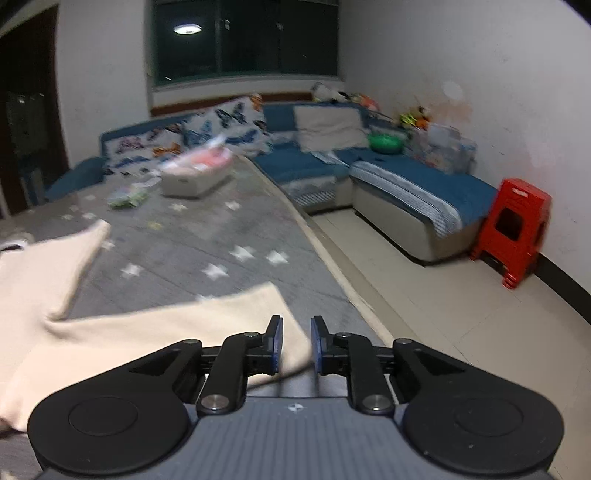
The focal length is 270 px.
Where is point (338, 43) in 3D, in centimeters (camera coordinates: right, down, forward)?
(50.8, -250.0, 249.1)

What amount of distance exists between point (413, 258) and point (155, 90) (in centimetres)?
251.3

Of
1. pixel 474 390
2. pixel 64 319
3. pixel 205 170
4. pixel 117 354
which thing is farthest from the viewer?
pixel 205 170

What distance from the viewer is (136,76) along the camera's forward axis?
1.524 m

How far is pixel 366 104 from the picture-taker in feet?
7.372

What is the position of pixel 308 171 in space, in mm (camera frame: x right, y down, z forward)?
(84, -517, 1632)

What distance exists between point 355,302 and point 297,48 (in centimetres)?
320.2

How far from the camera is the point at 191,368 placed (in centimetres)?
7.4

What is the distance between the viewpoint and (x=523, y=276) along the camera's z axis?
1234 mm

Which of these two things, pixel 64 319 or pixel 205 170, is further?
pixel 205 170

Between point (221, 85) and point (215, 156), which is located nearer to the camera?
point (215, 156)

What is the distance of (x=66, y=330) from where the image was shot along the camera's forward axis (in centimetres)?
17.3

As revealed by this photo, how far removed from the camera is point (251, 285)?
248 mm

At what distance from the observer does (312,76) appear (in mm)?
2522

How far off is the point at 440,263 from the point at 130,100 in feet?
8.012

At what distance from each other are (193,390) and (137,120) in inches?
91.61

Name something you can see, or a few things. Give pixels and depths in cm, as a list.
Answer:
- star-patterned grey mat [192,236]: 32.2 cm

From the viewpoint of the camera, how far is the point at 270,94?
221.1cm
